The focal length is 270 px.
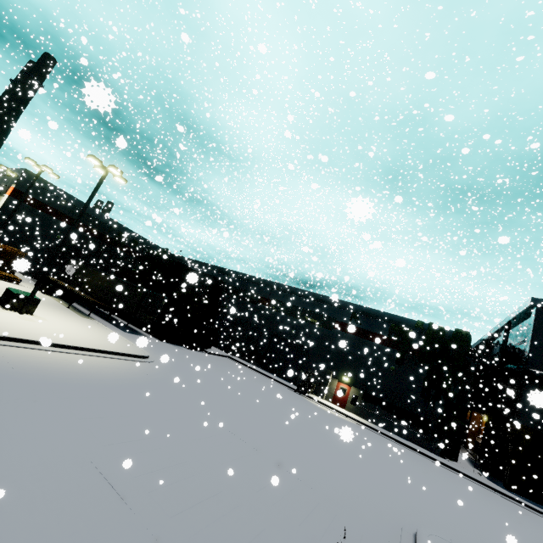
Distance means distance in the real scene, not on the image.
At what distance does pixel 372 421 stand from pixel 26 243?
42.6m

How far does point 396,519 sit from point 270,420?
7152 millimetres

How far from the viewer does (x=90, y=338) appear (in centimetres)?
1584

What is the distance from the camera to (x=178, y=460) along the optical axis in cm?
790

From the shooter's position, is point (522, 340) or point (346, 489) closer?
point (346, 489)

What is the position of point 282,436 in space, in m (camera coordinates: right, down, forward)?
(0.52, 8.12, 13.36)

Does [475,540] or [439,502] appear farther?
[439,502]

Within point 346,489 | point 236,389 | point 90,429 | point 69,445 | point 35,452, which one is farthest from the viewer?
point 236,389

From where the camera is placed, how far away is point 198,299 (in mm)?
27547

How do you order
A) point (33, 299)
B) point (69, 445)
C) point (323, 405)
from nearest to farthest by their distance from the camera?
point (69, 445), point (33, 299), point (323, 405)

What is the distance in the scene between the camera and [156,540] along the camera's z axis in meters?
5.07

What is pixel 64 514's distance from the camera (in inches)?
191

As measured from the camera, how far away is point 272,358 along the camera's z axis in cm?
3334

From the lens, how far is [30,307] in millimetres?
15711

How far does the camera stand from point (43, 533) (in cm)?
440

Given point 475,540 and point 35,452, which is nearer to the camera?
point 35,452

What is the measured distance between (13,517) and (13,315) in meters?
13.9

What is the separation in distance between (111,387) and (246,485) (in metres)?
6.73

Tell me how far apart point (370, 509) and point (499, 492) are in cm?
1773

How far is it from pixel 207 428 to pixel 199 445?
161cm

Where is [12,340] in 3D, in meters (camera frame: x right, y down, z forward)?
(-10.83, 2.89, 11.34)

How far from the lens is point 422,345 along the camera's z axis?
87.0 ft

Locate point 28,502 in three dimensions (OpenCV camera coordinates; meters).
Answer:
(-4.31, 4.09, 4.81)
